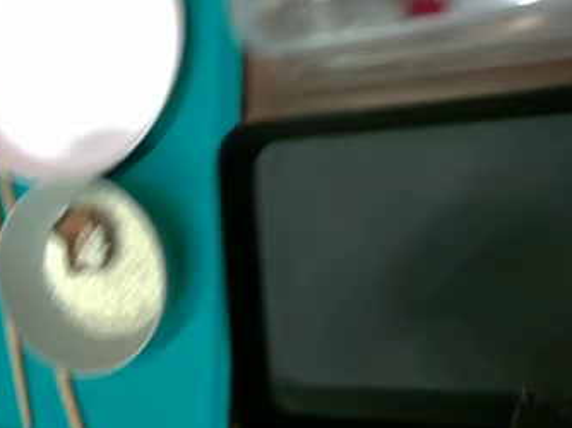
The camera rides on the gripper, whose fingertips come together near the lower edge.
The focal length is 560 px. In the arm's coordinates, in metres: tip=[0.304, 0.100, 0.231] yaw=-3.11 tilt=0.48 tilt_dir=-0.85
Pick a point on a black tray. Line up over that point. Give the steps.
Black tray: pixel (363, 416)
Where the gripper would land: (376, 245)
Offset right in the picture ≈ -0.005 m
Offset up in the picture ≈ -0.101 m
Picture right, in the arm's axes = (cos(yaw), sin(yaw)) = (cos(-3.11), sin(-3.11)) = (-1.000, -0.032)
Picture up, in the arm's axes = (-sin(yaw), cos(yaw)) = (0.032, -1.000)
Move = offset right × picture right + offset up × picture up = -0.005 × (-1.000, -0.032) + (-0.101) × (0.032, -1.000) = (0.002, 0.101) m
Target = tip + move = (0.304, 0.100) + (0.002, 0.101) = (0.306, 0.201) m
Length of the move = √(0.002² + 0.101²) = 0.101 m
Lined up before the move (within 0.02 m)? 0.101 ≥ 0.02, so no
